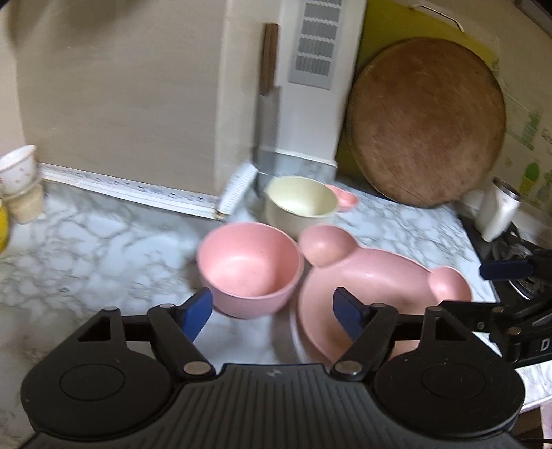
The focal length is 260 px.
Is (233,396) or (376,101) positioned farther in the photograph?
(376,101)

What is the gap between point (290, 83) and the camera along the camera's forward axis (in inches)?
17.15

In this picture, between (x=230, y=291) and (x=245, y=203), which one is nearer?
(x=230, y=291)

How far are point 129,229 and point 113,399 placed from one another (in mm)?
379

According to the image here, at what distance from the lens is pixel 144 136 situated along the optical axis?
29.1cm

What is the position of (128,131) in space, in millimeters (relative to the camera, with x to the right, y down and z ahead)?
(-194, -133, 290)

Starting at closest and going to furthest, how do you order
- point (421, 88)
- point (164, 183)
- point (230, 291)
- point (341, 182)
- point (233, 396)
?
1. point (233, 396)
2. point (230, 291)
3. point (164, 183)
4. point (421, 88)
5. point (341, 182)

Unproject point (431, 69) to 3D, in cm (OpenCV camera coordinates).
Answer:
(29.2, -29.5, 33.9)

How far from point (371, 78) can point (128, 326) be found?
0.484 metres

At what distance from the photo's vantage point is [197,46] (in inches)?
8.31

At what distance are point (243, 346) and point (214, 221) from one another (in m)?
0.163

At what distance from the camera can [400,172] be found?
494 millimetres

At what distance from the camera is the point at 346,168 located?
57.9 cm

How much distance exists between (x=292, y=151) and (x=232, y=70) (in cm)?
28.7

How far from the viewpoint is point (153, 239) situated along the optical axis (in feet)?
1.177

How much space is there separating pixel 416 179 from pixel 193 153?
459mm

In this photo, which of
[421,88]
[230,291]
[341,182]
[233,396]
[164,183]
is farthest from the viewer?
[341,182]

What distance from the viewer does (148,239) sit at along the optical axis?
358 millimetres

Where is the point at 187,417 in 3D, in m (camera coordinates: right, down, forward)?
(-0.018, 0.039, 0.041)

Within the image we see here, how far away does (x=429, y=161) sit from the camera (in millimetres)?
463

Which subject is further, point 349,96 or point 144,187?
point 349,96

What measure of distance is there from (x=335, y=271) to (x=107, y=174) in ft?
1.207

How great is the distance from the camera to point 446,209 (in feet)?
1.870
